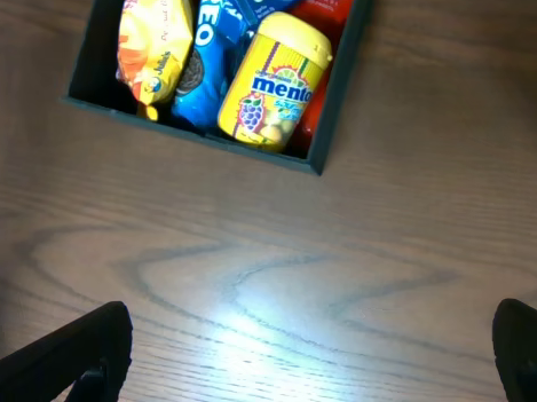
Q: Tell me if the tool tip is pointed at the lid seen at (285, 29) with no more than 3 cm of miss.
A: No.
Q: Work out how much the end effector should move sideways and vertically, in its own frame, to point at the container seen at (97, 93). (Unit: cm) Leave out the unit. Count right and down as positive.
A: -17.2, -2.1
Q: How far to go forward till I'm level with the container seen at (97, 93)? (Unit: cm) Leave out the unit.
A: 23.5
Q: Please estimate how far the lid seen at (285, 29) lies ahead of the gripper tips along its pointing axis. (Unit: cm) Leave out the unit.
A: 20.1
